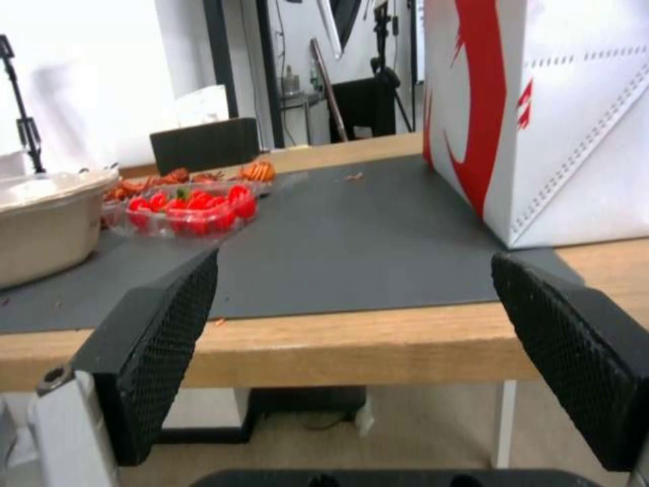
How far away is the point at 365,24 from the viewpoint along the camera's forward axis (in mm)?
2548

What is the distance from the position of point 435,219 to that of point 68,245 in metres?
0.369

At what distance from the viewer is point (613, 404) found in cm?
7.0

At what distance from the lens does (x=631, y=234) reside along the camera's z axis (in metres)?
0.224

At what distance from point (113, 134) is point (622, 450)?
104.3cm

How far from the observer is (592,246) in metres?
0.226

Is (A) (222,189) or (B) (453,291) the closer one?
(B) (453,291)

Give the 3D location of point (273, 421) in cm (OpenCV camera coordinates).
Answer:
(-19.5, 48.5, 121.4)

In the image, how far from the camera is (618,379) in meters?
0.069

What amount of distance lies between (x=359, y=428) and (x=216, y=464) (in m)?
0.493

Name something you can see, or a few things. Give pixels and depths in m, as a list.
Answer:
- bag (541,116): 0.208 m

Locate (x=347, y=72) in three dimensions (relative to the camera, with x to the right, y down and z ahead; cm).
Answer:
(17.3, -106.9, 267.7)

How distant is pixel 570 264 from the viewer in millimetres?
211

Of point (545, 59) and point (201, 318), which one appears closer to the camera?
point (201, 318)

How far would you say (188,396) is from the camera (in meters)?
1.170

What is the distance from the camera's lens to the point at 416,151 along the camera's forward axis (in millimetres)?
584

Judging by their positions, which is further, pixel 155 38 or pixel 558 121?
pixel 155 38

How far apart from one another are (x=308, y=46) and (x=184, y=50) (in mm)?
1933
